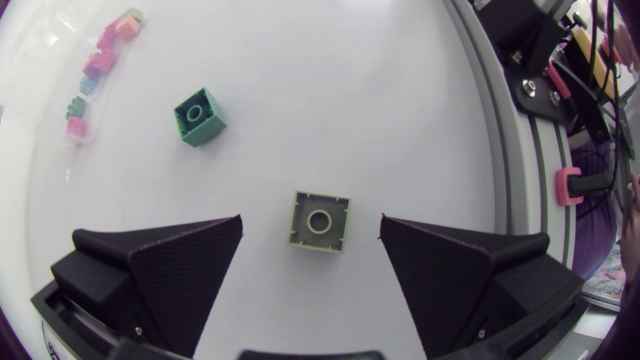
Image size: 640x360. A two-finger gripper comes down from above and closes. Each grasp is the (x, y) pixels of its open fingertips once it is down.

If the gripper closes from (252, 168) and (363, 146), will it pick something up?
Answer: No

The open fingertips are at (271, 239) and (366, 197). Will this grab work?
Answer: Yes

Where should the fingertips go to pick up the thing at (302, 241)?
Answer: [[278, 216], [364, 227]]

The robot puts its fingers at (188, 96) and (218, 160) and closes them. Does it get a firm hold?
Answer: Yes

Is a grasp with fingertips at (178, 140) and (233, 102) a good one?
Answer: Yes

